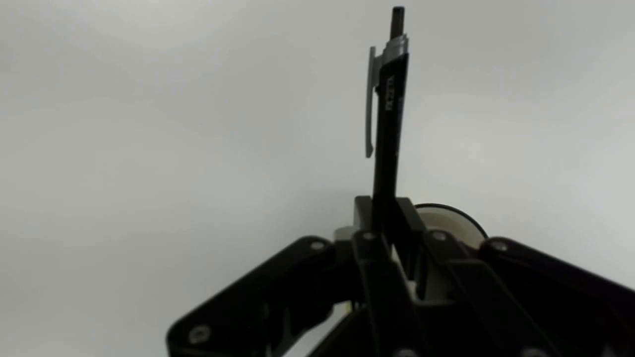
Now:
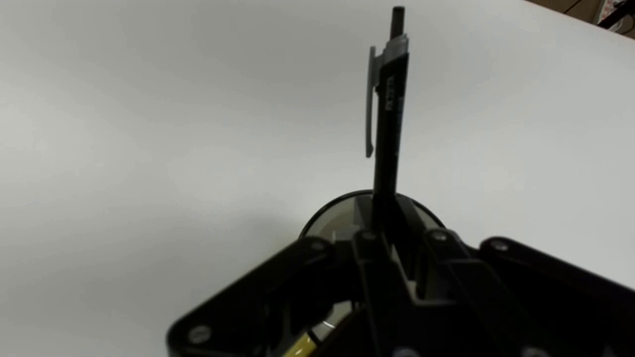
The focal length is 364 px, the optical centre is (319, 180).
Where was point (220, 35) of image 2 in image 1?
[334, 27]
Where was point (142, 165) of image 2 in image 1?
[271, 140]
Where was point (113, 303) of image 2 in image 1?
[253, 235]
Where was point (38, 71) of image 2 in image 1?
[200, 60]
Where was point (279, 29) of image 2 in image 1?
[386, 20]
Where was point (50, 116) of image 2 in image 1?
[210, 98]
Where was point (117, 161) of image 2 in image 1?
[254, 136]
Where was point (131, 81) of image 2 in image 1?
[263, 70]
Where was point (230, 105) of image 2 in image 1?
[338, 94]
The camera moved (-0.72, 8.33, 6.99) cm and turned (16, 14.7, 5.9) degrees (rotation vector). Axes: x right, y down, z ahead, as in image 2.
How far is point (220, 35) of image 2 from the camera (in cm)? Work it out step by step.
In image 1: (334, 27)
Lens distortion: small
Without the rotation = (334, 27) rotated by (-16, -14.7, -5.9) degrees = (231, 139)
Shift in y = 139 − 35 = 104 px
Pixels from centre = 139 − 180 = -41 px
Depth = (focal length × move down − pixels from centre × move ahead) / shift = (364 × 8.33 − (-41) × 6.99) / 104 = (3032.12 − (-286.59)) / 104 = 3318.71 / 104 = 31.9 cm
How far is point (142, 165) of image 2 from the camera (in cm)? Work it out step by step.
In image 1: (271, 140)
Lens distortion: small
Without the rotation = (271, 140) rotated by (-16, -14.7, -5.9) degrees = (170, 254)
Shift in y = 254 − 165 = 89 px
Pixels from centre = 254 − 180 = 74 px
Depth = (focal length × move down − pixels from centre × move ahead) / shift = (364 × 8.33 − 74 × 6.99) / 89 = (3032.12 − 517.26) / 89 = 2514.86 / 89 = 28.3 cm
